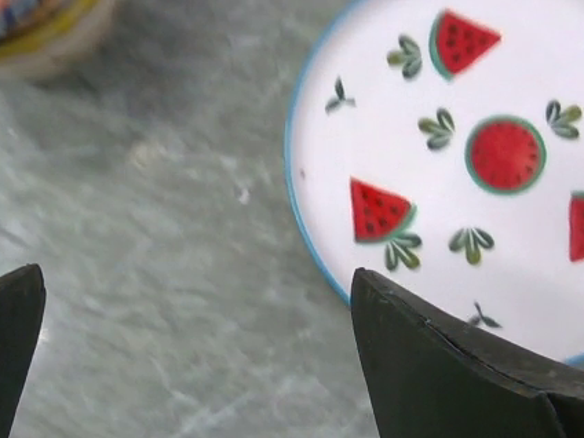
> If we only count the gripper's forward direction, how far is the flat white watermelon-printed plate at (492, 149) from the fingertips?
Around 12.5 cm to go.
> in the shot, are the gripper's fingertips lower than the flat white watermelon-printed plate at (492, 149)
Yes.
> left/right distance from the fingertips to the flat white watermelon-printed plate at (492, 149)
Should be 14.9 cm to the right.
